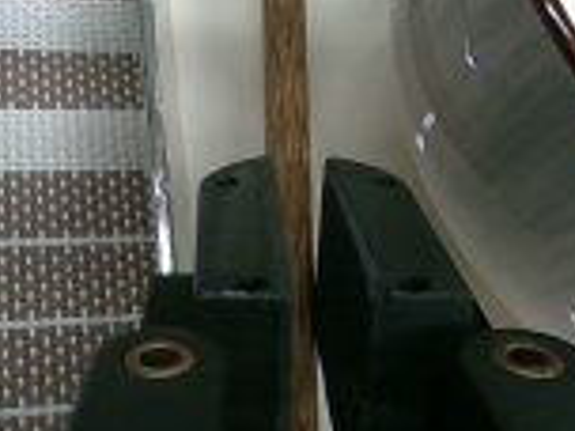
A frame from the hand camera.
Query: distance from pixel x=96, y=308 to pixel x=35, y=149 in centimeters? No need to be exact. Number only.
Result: 3
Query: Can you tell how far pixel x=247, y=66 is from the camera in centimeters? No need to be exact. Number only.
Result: 15
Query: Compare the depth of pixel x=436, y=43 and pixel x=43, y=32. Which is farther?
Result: pixel x=43, y=32
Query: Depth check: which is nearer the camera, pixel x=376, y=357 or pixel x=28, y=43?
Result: pixel x=376, y=357
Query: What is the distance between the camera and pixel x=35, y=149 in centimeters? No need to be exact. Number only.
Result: 13
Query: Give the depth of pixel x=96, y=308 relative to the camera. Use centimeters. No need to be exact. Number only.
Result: 12
